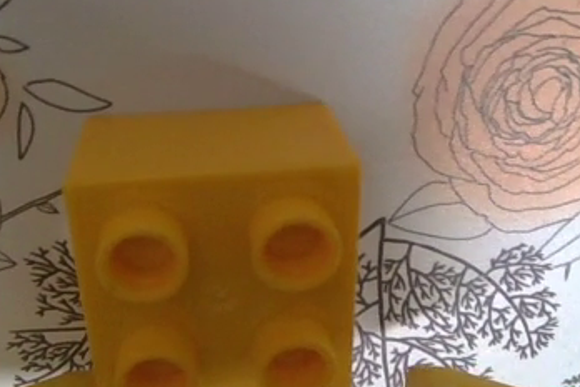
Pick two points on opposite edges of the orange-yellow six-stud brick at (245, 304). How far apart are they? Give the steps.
Real size: about 3.1 cm
Opposite edges: (86, 315), (354, 297)
Size in pixels = sqrt((354 - 86)^2 + (315 - 297)^2) = 269 px
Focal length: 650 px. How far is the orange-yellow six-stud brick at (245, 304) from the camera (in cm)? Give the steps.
Depth = focal length * real size / size in pixels = 650 * 3.1 / 269 = 7.5 cm
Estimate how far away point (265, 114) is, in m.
0.084
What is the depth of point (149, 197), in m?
0.069
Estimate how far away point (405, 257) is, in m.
0.098
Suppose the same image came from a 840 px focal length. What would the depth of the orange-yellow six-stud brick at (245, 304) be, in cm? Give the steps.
Depth = focal length * real size / size in pixels = 840 * 3.1 / 269 = 9.7 cm
